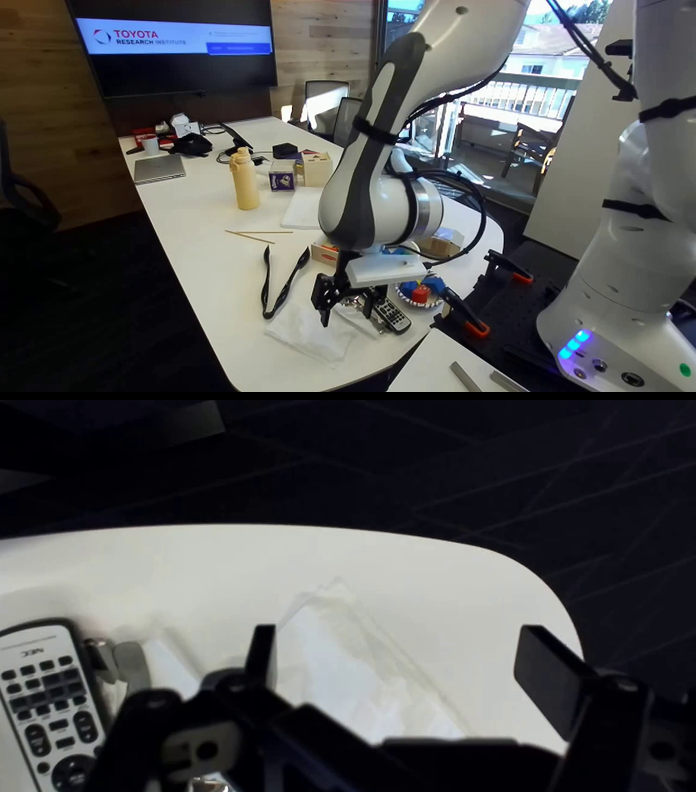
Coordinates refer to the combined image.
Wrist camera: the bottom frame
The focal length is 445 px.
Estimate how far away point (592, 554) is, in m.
1.311
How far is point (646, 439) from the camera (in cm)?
126.7
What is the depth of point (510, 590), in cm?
34.6
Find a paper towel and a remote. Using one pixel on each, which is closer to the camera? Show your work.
Paper towel: at (356, 668), depth ≈ 32.8 cm
Remote: at (49, 710), depth ≈ 26.7 cm
Comparison: 26.7 < 32.8
Answer: remote
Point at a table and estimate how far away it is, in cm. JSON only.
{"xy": [211, 565], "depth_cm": 29.2}
